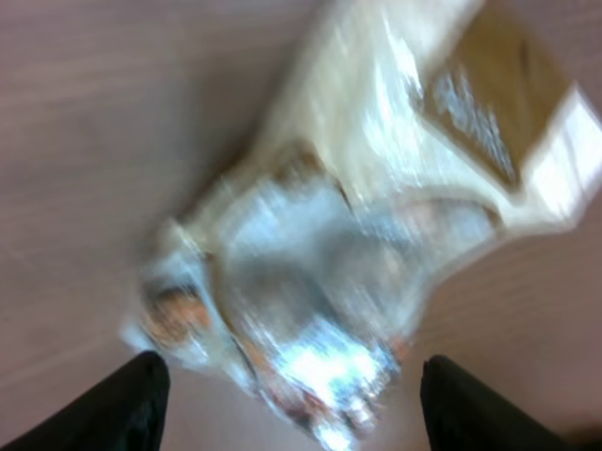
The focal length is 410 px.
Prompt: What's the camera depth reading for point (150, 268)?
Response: about 8.2in

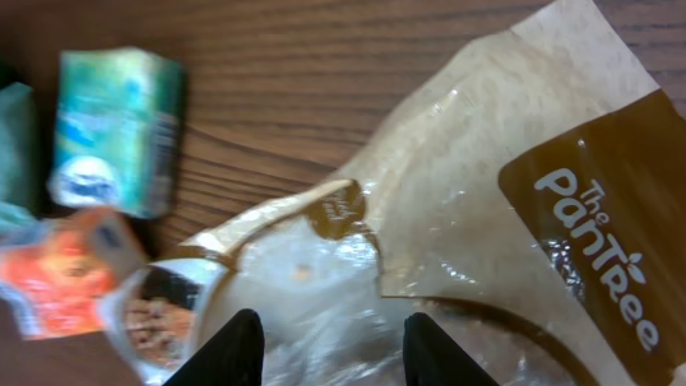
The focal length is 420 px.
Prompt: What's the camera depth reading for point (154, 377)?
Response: about 6.9in

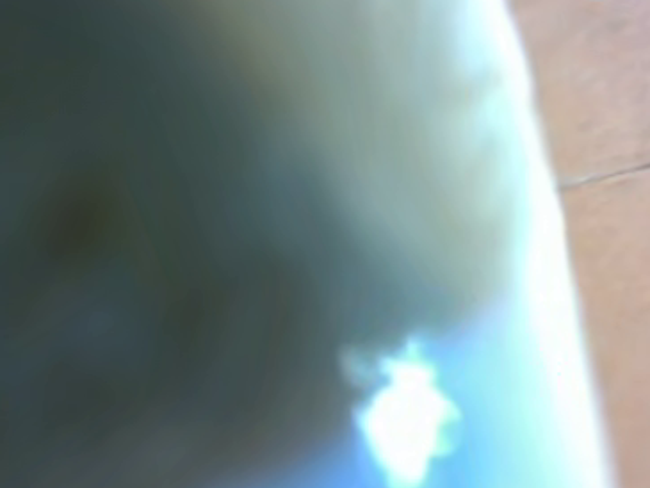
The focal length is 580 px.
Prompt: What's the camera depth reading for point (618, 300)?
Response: about 10.1in

